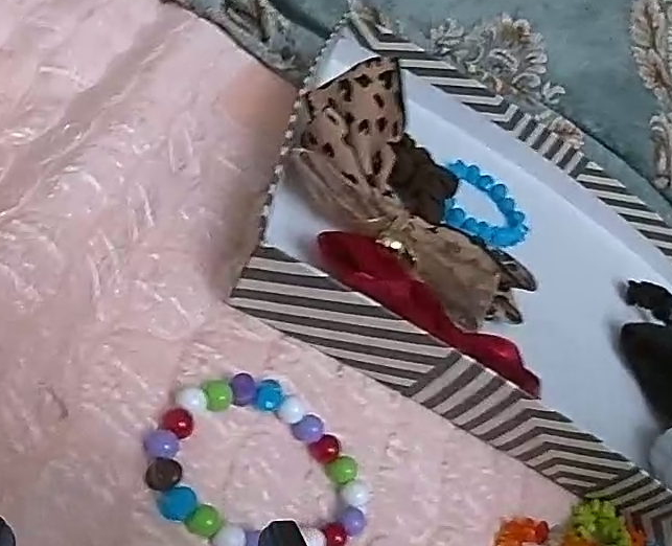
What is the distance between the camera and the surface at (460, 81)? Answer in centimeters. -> Around 39.1 cm
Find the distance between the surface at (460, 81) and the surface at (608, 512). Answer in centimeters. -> Around 25.7 cm
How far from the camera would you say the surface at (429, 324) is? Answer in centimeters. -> Around 23.2 cm
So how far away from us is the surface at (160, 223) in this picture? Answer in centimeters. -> Around 24.2 cm
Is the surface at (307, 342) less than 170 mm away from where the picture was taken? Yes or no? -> No
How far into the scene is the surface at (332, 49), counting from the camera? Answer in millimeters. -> Around 360 mm
